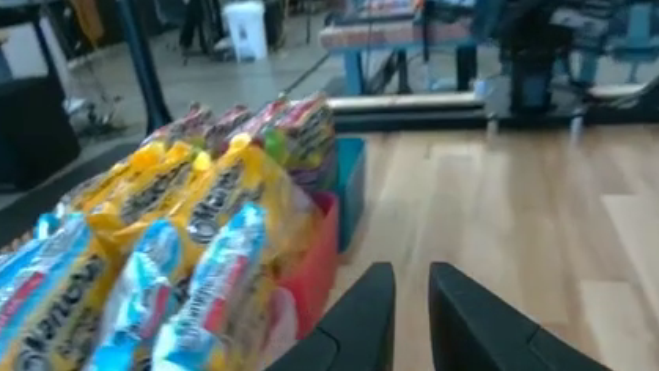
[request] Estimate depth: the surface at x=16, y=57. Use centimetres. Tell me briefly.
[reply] From the viewpoint of this photo, the surface at x=16, y=57 is 394.1 centimetres away.
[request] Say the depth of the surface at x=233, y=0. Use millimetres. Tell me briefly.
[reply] The distance between the lens and the surface at x=233, y=0 is 5333 millimetres.
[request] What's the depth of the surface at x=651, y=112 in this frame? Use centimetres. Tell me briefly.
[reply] In camera coordinates, the surface at x=651, y=112 has a depth of 62.4 centimetres.
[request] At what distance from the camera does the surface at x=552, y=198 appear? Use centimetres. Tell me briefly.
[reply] The camera sees the surface at x=552, y=198 at a depth of 48.8 centimetres.
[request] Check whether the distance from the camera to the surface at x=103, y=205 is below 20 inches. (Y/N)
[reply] Y
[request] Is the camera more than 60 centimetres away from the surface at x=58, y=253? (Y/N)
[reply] N
